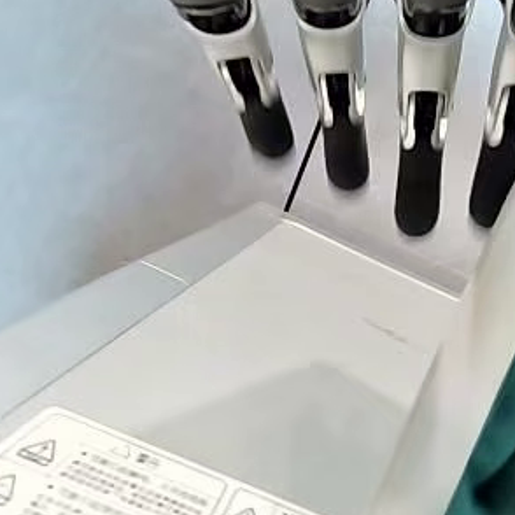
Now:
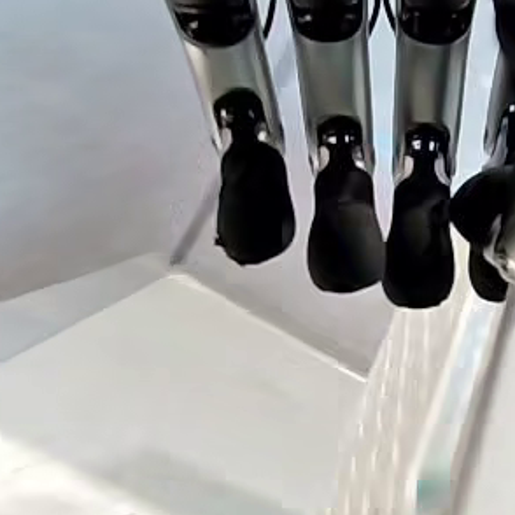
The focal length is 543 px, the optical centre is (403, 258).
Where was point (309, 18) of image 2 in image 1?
on the gripper
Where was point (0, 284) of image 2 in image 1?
[139, 251]
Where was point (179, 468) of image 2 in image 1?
[318, 443]
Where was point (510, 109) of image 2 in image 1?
on the gripper
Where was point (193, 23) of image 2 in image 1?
on the gripper
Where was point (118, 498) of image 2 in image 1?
[259, 484]
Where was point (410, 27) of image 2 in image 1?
on the gripper
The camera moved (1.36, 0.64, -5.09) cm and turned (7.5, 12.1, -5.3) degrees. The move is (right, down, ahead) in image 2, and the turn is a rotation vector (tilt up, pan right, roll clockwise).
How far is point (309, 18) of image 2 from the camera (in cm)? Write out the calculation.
Same point in image 1: it moves with the camera, so can't triangulate
Depth by eye ≈ 10.6 cm
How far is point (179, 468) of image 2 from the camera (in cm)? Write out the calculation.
Same point in image 1: (318, 443)
Lens distortion: small
Corrected for the turn = (318, 443) rotated by (-7.5, -12.1, 5.3) degrees = (163, 526)
Disparity in y = 526 − 468 = 58 px
Pixels from centre = 526 − 258 = 268 px
Depth = (focal length × move down − pixels from centre × move ahead) ÷ disparity = (543 × 0.64 − 268 × (-5.09)) ÷ 58 = (347.52 − (-1364.12)) ÷ 58 = 1711.64 ÷ 58 = 29.5 cm
